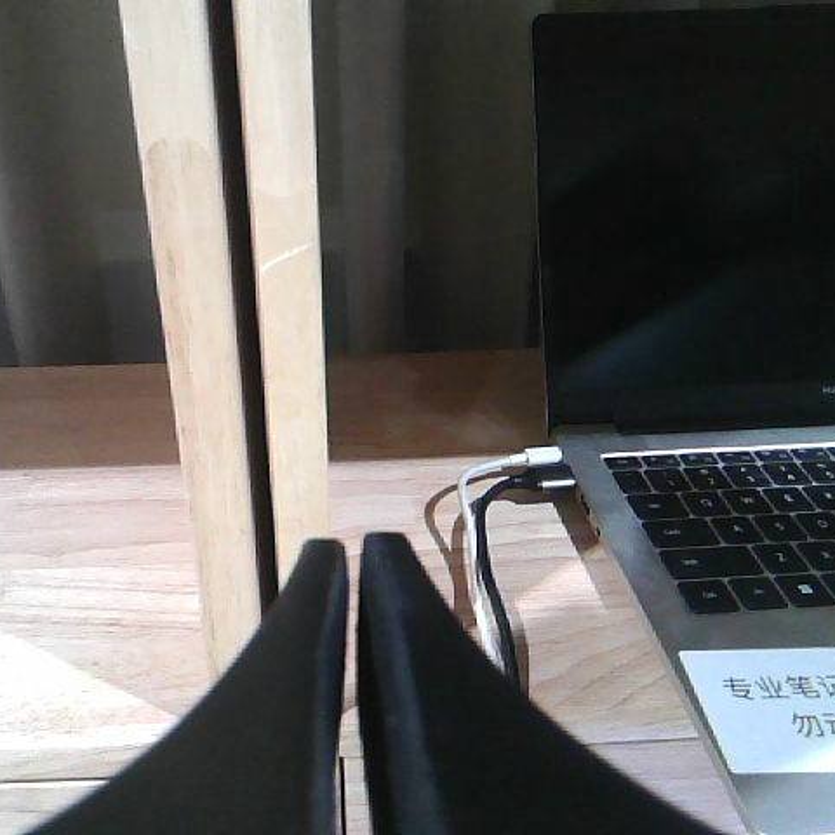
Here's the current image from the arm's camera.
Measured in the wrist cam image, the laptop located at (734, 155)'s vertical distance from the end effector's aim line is 0.017 m up.
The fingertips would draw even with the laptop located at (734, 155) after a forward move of 0.351 m.
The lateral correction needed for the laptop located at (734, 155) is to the right.
